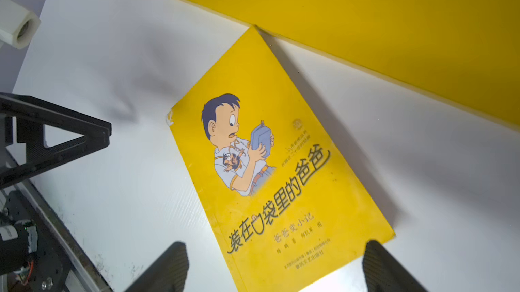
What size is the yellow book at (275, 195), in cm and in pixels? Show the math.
Actual size: about 21.2 cm
Opposite edges: (206, 73), (322, 276)
Apparent size = sqrt((322 - 206)^2 + (276 - 73)^2) = 234 px
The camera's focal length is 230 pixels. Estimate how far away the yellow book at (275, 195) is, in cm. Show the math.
Distance = focal length * actual size / apparent size = 230 * 21.2 / 234 = 20.8 cm
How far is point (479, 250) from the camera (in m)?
0.154
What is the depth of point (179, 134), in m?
0.260
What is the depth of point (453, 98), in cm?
16.6
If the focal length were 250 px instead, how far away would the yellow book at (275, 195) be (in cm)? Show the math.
Distance = focal length * actual size / apparent size = 250 * 21.2 / 234 = 22.6 cm
